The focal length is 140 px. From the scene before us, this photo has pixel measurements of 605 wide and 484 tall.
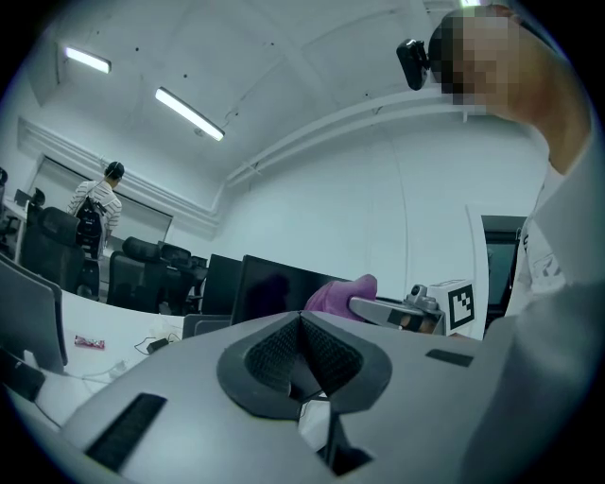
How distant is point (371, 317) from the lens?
16.7cm

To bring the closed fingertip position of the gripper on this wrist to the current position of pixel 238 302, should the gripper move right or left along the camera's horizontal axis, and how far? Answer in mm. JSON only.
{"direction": "left", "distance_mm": 104}

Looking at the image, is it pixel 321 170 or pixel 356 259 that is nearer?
pixel 356 259

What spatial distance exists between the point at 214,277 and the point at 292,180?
1970mm

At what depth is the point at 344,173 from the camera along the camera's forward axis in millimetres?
1554

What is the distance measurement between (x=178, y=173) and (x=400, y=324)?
3.811 meters

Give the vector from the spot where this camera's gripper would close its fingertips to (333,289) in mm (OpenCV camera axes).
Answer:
(40, 16, 88)

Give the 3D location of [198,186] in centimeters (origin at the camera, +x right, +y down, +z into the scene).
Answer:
(-230.0, -125.7, 270.2)

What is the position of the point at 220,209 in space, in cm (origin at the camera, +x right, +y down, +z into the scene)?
(-193.4, -80.4, 317.8)

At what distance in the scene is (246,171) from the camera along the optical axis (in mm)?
2578

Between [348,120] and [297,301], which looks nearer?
[297,301]

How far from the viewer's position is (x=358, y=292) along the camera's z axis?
19.8cm

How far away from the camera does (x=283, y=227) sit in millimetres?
1904

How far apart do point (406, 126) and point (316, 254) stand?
1919 mm

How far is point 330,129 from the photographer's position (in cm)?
144.0

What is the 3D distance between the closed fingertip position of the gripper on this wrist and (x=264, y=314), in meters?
0.154

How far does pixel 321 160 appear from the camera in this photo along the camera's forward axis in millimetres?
1866

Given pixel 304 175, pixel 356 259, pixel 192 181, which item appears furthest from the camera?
pixel 192 181

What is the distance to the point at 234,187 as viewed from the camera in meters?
3.397

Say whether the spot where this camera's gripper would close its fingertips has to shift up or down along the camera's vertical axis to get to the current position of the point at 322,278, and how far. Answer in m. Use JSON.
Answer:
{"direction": "down", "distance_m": 0.035}

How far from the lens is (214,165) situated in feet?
9.712

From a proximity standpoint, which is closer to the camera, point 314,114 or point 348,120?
point 348,120

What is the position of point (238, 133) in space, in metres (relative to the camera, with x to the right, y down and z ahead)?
(-1.152, -2.044, 2.180)

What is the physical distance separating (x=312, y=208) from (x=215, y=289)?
4.655 ft

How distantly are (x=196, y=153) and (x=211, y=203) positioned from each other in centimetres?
127.4

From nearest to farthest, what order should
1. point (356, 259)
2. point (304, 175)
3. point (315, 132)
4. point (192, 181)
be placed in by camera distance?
point (356, 259), point (315, 132), point (304, 175), point (192, 181)

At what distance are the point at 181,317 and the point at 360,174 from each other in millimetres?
2059
